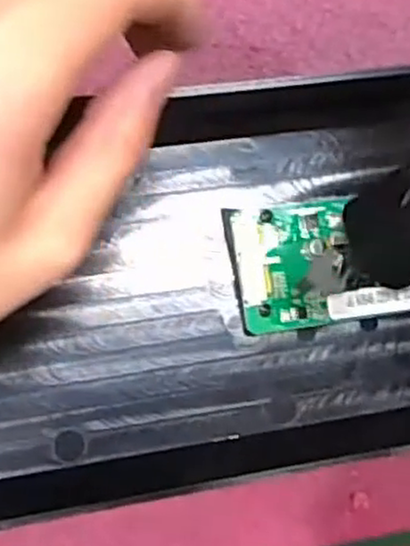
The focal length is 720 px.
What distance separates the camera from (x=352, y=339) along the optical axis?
28.4 cm

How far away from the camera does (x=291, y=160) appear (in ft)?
0.951

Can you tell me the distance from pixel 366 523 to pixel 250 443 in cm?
5.6

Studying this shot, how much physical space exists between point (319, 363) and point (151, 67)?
147 millimetres

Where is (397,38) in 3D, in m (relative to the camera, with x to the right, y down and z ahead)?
(0.083, -0.101, 0.308)

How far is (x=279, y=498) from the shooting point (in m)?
0.275

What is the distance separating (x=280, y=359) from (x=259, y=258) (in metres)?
0.041

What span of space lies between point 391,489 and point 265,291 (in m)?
0.094

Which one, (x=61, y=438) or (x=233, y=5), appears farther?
(x=233, y=5)

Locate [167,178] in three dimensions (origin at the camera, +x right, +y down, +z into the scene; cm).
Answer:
(-1.5, -3.7, 28.3)

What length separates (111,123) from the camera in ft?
0.566

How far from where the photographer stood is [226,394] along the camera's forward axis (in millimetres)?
275

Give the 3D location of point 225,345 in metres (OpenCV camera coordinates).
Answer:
(0.008, 0.028, 0.277)

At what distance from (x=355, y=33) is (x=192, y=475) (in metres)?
0.194

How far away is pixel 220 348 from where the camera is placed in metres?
0.277

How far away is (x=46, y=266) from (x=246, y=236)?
4.62 inches

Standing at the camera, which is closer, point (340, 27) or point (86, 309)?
point (86, 309)

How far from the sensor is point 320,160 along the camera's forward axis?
29.0cm

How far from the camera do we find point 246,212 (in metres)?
0.277

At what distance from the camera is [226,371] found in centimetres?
27.6
